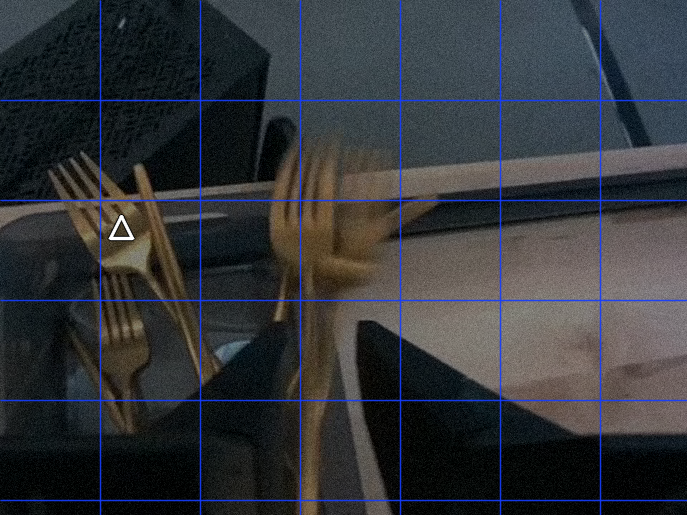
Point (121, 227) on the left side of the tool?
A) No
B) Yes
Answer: B)
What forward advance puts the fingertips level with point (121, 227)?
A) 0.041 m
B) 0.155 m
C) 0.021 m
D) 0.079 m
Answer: D)
